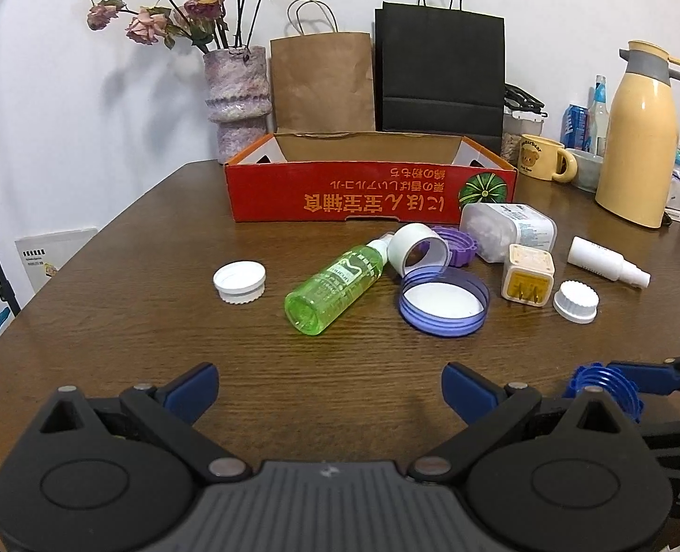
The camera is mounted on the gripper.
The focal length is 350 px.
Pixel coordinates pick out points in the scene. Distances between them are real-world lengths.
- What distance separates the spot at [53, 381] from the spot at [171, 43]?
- ~595 mm
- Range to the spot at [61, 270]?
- ~313 mm
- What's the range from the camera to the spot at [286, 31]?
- ~612 mm
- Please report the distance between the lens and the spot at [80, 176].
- ~744 mm
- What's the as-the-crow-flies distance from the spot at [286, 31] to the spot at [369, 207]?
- ~526 mm
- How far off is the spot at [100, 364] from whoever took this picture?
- ~199 mm
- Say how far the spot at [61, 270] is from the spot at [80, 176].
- ~640 mm
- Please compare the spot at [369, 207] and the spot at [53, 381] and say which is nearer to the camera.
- the spot at [53, 381]
